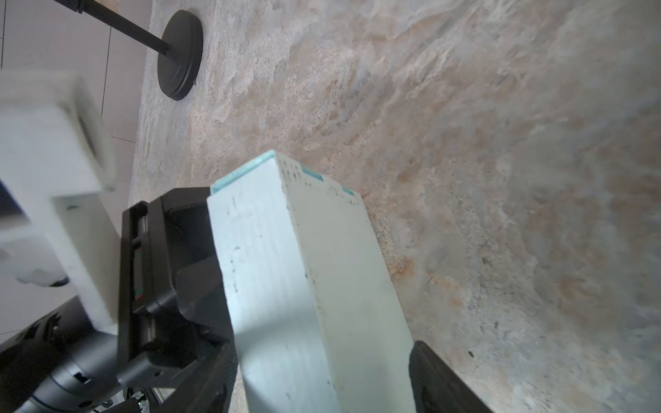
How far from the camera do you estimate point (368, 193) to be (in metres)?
0.177

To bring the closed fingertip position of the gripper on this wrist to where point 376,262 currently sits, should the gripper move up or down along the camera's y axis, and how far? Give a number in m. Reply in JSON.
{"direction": "up", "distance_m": 0.026}

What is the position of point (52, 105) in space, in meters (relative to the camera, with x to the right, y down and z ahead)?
(-0.076, -0.032, 0.067)

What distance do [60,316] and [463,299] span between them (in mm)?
215

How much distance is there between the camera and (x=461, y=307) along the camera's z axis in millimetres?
140

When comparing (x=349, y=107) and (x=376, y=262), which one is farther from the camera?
(x=349, y=107)

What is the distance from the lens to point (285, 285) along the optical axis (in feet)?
0.288

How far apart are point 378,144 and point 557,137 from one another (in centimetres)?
9.6

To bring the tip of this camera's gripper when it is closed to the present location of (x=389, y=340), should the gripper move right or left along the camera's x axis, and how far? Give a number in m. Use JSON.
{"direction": "right", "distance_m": 0.040}

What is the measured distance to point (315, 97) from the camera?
210 millimetres

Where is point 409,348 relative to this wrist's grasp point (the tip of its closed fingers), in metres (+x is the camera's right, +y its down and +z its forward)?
(0.058, 0.024, 0.051)

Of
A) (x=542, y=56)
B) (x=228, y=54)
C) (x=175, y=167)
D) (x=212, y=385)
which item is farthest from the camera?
(x=175, y=167)

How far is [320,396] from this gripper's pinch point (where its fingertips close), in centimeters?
1.7

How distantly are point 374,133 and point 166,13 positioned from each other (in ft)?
1.543

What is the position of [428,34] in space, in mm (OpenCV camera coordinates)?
(74, -117, 155)

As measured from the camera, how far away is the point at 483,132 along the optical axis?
136 millimetres

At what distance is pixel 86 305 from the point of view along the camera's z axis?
0.320 feet

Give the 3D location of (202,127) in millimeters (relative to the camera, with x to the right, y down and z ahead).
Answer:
(-161, -124, 323)

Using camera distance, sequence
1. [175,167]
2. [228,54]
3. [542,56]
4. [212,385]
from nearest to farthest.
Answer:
1. [212,385]
2. [542,56]
3. [228,54]
4. [175,167]

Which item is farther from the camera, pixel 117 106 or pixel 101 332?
pixel 117 106

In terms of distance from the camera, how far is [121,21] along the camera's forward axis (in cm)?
29.6

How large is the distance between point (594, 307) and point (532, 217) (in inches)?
1.77

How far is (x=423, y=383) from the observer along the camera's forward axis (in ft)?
0.263

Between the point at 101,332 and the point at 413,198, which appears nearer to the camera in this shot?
the point at 101,332

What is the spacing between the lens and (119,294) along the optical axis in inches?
4.17

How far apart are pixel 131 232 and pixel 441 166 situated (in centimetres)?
18.8

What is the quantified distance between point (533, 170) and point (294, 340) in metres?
0.145
